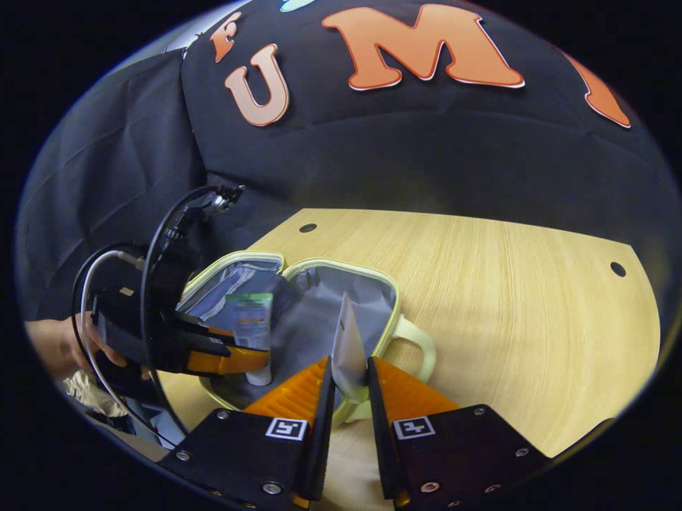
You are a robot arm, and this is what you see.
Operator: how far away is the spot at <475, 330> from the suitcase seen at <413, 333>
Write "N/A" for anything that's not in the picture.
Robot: Roughly 109 mm.
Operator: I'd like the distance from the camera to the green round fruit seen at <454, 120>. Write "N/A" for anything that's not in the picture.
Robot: N/A
